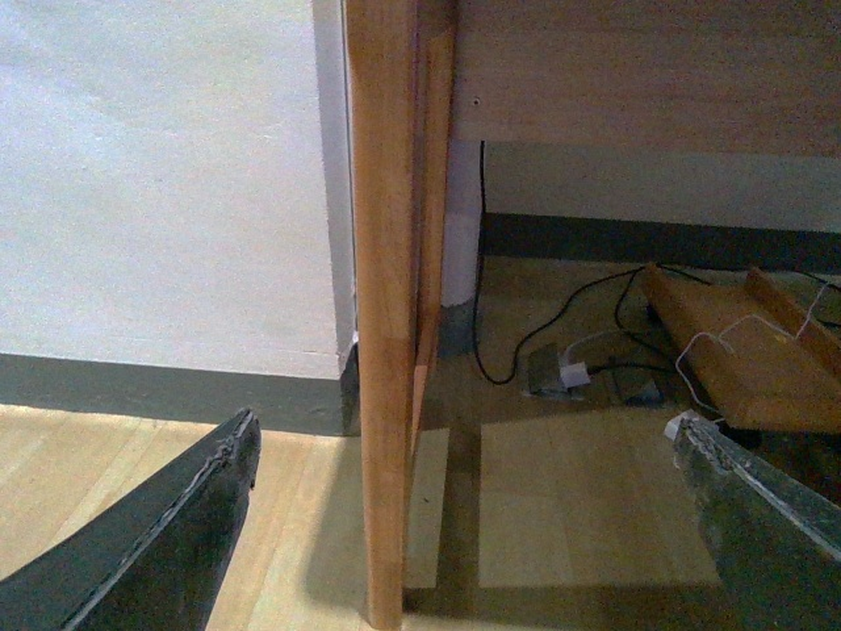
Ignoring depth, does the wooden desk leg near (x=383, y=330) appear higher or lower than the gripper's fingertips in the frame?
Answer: Higher.
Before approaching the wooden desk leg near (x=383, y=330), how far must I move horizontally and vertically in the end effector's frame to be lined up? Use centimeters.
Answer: Left by 3.3 cm, down by 11.3 cm.
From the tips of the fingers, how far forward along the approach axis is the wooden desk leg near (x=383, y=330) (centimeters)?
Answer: Approx. 22.8 cm.
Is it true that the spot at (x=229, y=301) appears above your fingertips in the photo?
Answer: Yes.
